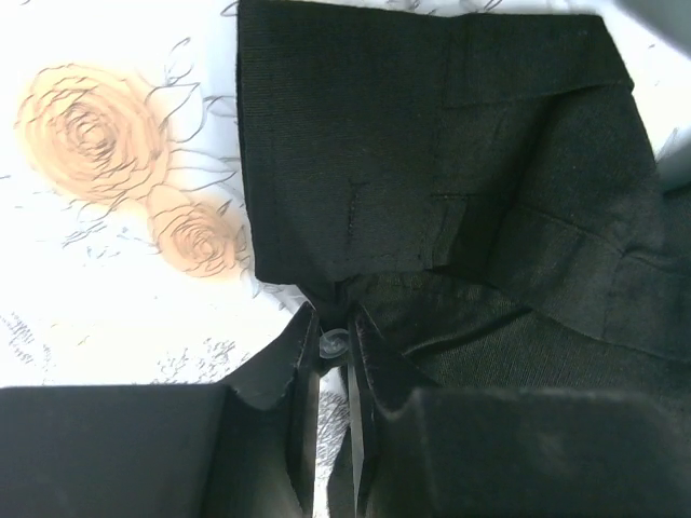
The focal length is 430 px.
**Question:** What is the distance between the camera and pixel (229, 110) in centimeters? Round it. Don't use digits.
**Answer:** twelve centimetres

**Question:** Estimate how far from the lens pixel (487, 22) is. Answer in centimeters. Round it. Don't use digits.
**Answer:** eleven centimetres

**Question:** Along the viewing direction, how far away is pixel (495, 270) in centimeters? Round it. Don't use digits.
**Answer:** fourteen centimetres

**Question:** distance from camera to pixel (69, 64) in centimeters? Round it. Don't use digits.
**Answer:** eleven centimetres

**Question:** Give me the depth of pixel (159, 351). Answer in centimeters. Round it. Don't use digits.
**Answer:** sixteen centimetres

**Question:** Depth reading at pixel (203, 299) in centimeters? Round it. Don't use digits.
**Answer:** fifteen centimetres

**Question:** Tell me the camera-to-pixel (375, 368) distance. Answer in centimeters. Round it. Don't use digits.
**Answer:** nine centimetres

